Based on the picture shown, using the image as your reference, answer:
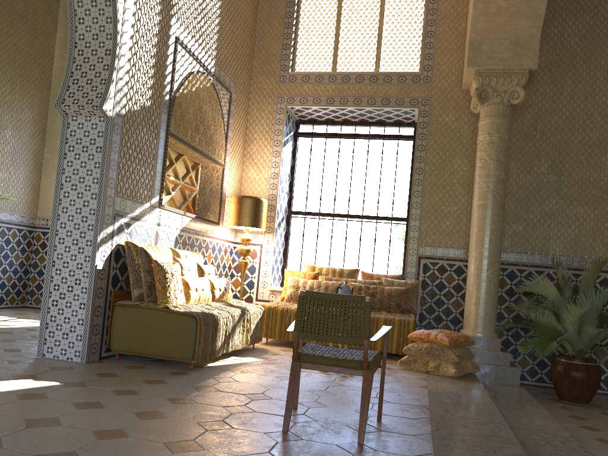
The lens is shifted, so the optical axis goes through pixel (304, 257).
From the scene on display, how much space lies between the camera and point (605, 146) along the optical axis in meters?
9.98

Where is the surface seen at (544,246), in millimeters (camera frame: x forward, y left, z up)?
(10120, -4635, 217)

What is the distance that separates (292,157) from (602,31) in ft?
22.0

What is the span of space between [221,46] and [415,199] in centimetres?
481

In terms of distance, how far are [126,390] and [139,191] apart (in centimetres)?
316

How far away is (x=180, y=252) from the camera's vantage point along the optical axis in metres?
8.42

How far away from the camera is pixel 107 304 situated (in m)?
6.91

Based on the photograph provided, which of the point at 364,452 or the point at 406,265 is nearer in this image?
the point at 364,452

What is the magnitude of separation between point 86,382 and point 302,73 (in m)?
8.16

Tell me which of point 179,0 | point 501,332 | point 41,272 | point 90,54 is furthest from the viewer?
point 41,272

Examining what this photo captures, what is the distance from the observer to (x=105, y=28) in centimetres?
667

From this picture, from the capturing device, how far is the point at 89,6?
262 inches

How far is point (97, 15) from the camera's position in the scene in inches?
262

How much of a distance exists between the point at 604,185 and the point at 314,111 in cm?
597

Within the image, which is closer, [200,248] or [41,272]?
[200,248]

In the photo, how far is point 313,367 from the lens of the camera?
463 cm

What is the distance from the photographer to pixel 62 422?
4.17 metres

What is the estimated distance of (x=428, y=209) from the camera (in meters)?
10.6

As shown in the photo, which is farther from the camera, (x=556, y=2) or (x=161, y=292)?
(x=556, y=2)

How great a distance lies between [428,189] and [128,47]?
6.26 m

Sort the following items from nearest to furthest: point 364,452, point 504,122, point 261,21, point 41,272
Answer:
point 364,452 → point 504,122 → point 261,21 → point 41,272

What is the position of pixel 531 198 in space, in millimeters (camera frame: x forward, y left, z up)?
(10212, -4423, 1153)

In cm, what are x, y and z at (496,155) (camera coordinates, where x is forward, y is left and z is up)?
(951, -348, 185)
